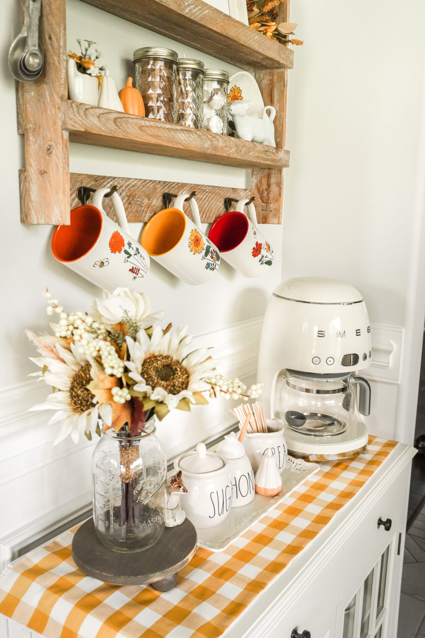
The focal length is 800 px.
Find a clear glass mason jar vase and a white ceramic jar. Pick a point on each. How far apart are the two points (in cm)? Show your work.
Clear glass mason jar vase: pixel (129, 489), depth ≈ 107.3 cm
White ceramic jar: pixel (205, 487), depth ≈ 117.6 cm
Offset in the image plane ≈ 10.3 cm
Depth offset = 117.6 − 107.3 = 10.3 cm
Total distance = √(offset in the image plane² + depth offset²) = √(10.3² + 10.3²) = 14.6 cm
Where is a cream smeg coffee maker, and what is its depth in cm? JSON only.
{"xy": [317, 366], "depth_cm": 142.0}
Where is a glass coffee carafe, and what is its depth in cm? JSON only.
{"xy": [322, 403], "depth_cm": 152.3}
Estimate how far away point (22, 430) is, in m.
1.161
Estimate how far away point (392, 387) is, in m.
1.623
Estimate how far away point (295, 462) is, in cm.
141.4
